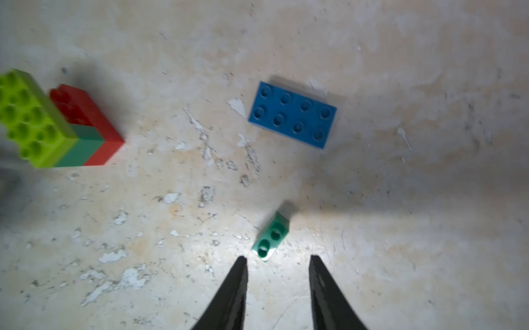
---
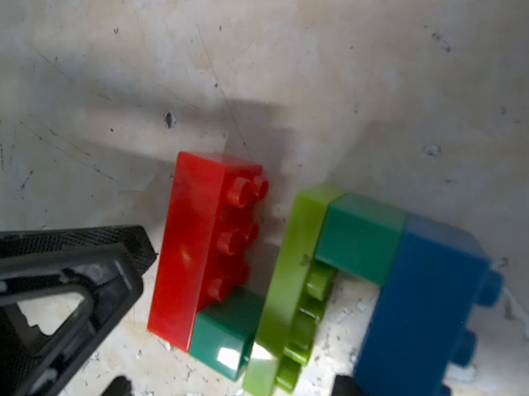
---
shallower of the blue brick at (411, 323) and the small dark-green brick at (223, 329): blue brick
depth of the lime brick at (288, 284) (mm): 104
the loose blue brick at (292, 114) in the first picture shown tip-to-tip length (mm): 62
